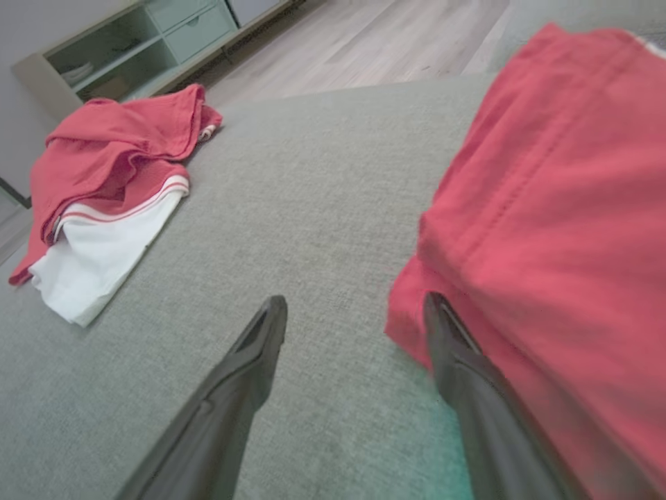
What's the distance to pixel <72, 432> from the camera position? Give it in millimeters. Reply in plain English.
Pixel <72, 432> lies at roughly 156 mm from the camera.
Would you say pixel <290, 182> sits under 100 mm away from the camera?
No.
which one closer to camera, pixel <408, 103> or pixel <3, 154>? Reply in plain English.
Of pixel <408, 103> and pixel <3, 154>, the lower depth value goes to pixel <408, 103>.
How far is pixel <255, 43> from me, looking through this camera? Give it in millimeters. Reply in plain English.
The range from the camera to pixel <255, 43> is 2464 mm.
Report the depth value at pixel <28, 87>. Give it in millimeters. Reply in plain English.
The camera sees pixel <28, 87> at a depth of 1592 mm.
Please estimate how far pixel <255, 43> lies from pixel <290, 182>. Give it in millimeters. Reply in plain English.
In the real scene, pixel <255, 43> and pixel <290, 182> are separated by 2659 mm, point to point.
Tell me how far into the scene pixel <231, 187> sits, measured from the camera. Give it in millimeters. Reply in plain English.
Along the camera's viewing axis, pixel <231, 187> is 263 mm out.
